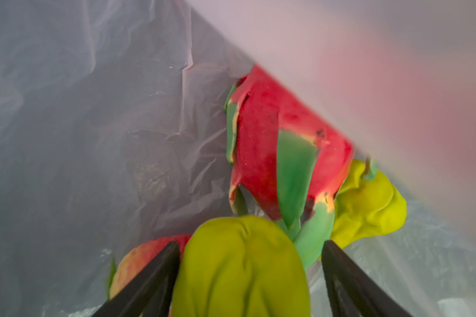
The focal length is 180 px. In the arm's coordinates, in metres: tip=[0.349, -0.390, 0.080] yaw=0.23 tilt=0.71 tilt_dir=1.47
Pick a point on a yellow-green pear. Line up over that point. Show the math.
Yellow-green pear: pixel (240, 270)
Where the gripper would land: (250, 256)
Error right in the image ~ -0.009 m
Error up in the image ~ 0.001 m
Image right, in the arm's axes = (cos(yaw), sin(yaw)) = (cos(0.23), sin(0.23)) = (0.974, 0.228)
Image up, in the arm's axes = (-sin(yaw), cos(yaw)) = (-0.228, 0.974)
Move = error right * image right + error up * image up = -0.009 * (0.974, 0.228) + 0.001 * (-0.228, 0.974) = (-0.009, -0.001) m
Goal = tip + move = (0.349, -0.390) + (-0.009, -0.001) = (0.340, -0.391) m
Distance to move = sqrt((-0.009)**2 + (-0.001)**2) = 0.009 m
Lined up to begin with (within 0.02 m)? 0.009 < 0.02, so yes
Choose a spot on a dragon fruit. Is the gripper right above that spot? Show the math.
Dragon fruit: pixel (263, 151)
Where the gripper would land: (250, 256)
Error right in the image ~ 0.007 m
Error up in the image ~ 0.053 m
Image right, in the arm's axes = (cos(yaw), sin(yaw)) = (cos(0.23), sin(0.23)) = (0.974, 0.228)
Image up, in the arm's axes = (-sin(yaw), cos(yaw)) = (-0.228, 0.974)
Move = error right * image right + error up * image up = 0.007 * (0.974, 0.228) + 0.053 * (-0.228, 0.974) = (-0.005, 0.053) m
Goal = tip + move = (0.349, -0.390) + (-0.005, 0.053) = (0.344, -0.337) m
Distance to move = sqrt((-0.005)**2 + 0.053**2) = 0.053 m
Lined up (within 0.02 m)? 0.053 >= 0.02, so no
